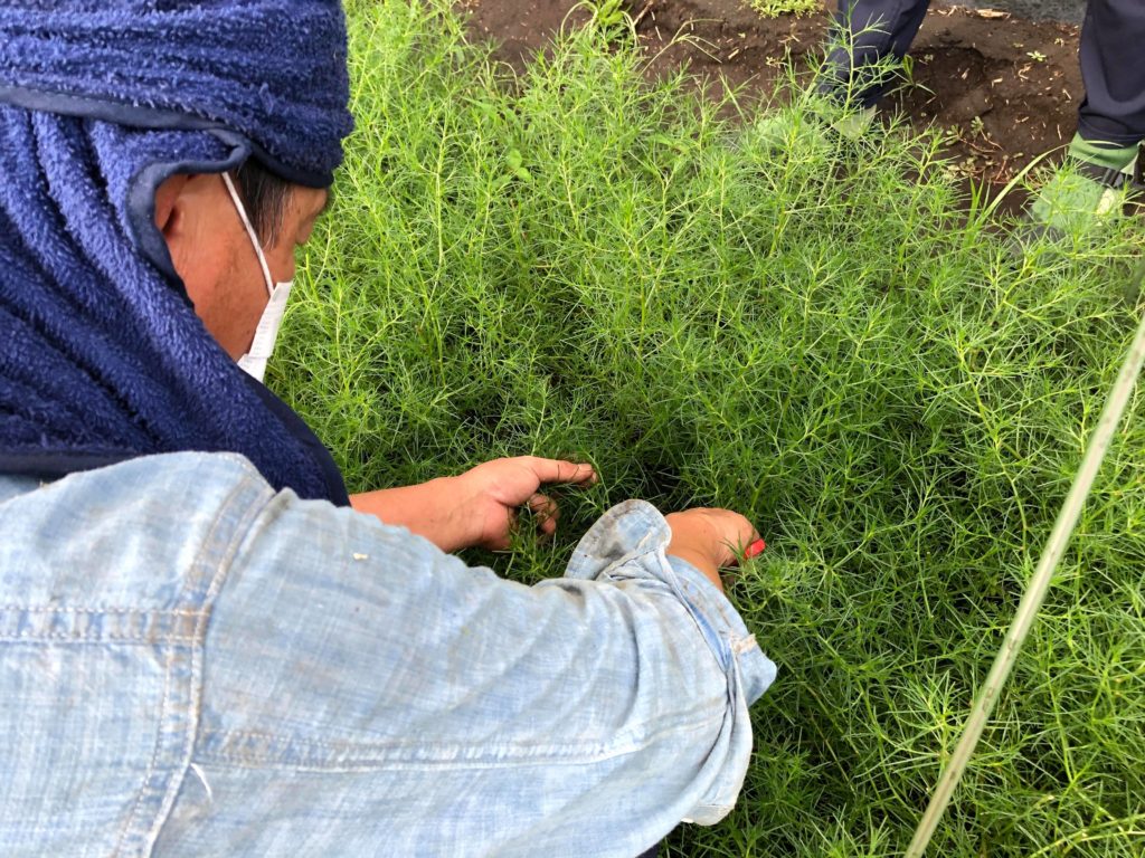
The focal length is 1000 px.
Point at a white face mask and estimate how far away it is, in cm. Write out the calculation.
Position in the image: (273, 303)
Endpoints: (225, 173), (261, 379)
Apparent span = sqrt((261 - 225)^2 + (379 - 173)^2) = 209 px
Real span ≈ 17.0 cm
Distance from the camera = focal length * real span / apparent span = 1000 * 17.0 / 209 = 81.3 cm
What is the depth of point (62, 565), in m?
0.448
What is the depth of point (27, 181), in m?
0.520
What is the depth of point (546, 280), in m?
1.107
